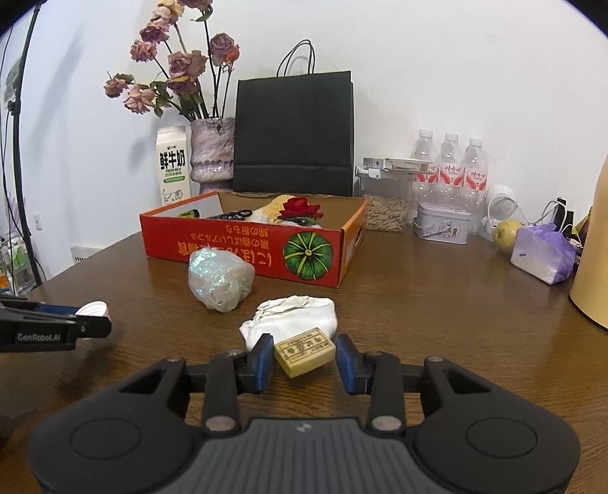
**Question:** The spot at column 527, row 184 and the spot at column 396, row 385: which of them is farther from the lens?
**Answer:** spot at column 527, row 184

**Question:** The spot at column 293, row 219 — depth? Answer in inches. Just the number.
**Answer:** 14.8

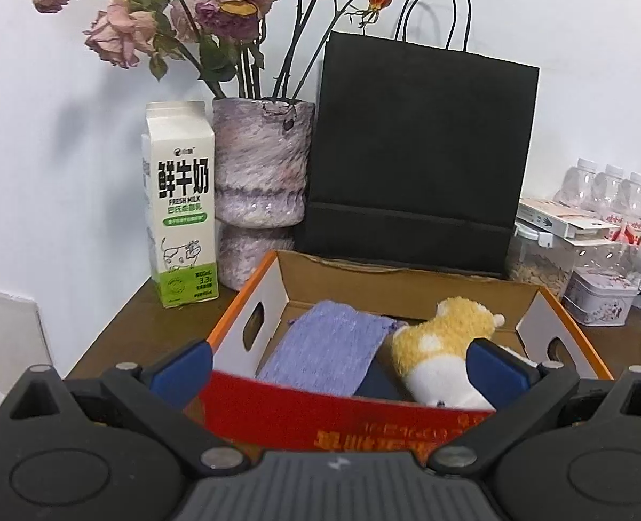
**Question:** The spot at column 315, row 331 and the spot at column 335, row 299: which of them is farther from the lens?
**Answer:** spot at column 335, row 299

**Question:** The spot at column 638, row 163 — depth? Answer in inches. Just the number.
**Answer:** 19.8

